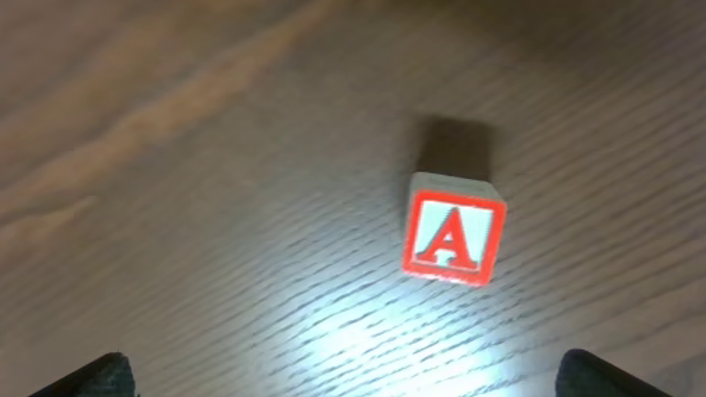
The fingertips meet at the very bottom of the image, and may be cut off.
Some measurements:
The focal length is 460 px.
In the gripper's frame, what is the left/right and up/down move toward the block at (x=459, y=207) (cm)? right by 3.9 / up by 1.5
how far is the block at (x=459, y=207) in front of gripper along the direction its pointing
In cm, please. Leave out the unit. 6.3
